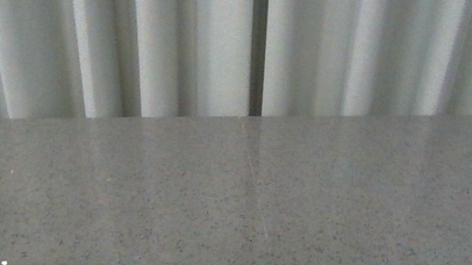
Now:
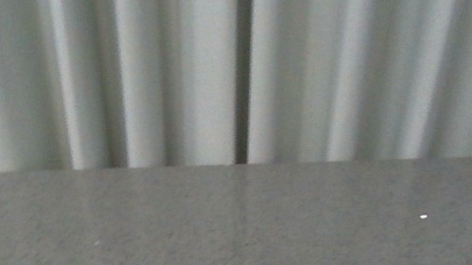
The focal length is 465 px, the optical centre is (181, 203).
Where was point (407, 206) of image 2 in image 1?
[423, 155]
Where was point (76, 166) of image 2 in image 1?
[89, 115]
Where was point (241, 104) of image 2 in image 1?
[256, 55]
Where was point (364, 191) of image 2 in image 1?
[379, 141]
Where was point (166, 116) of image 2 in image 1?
[181, 67]
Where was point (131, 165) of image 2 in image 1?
[144, 115]
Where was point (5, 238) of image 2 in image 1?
[17, 174]
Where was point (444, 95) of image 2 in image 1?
[465, 51]
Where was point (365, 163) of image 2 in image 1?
[381, 118]
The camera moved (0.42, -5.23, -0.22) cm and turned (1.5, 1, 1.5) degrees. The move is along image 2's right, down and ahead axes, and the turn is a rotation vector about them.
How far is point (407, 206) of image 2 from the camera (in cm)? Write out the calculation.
In image 1: (423, 155)
Lens distortion: small
Without the rotation = (423, 155) rotated by (-1.5, -1, -1.5) degrees = (411, 162)
Parallax in y = 162 − 206 = -44 px
Pixels from centre = 162 − 203 = -41 px
Depth = (focal length × move down − pixels from centre × move ahead) ÷ parallax = (465 × (-5.23) − (-41) × (-0.22)) ÷ (-44) = (-2431.95 − 9.02) ÷ (-44) = -2440.97 ÷ (-44) = 55.5 cm
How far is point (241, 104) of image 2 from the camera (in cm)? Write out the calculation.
In image 1: (256, 55)
Lens distortion: small
Without the rotation = (256, 55) rotated by (-1.5, -1, -1.5) degrees = (243, 67)
Parallax in y = 67 − 104 = -37 px
Pixels from centre = 67 − 203 = -136 px
Depth = (focal length × move down − pixels from centre × move ahead) ÷ parallax = (465 × (-5.23) − (-136) × (-0.22)) ÷ (-37) = (-2431.95 − 29.92) ÷ (-37) = -2461.87 ÷ (-37) = 66.5 cm
